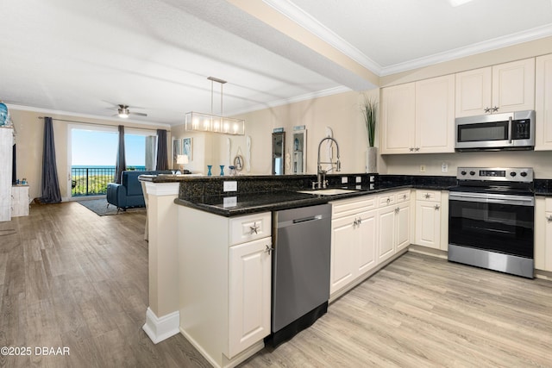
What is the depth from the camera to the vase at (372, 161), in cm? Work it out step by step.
Edges: (372, 146), (371, 173)
Real size across the line of sight ≈ 38.7 cm
Apparent size = √((372 - 371)² + (173 - 146)²) = 27 px
Focal length ≈ 260 px
Distance from the camera = focal length · real size / apparent size = 260 · 38.7 / 27 = 372.7 cm
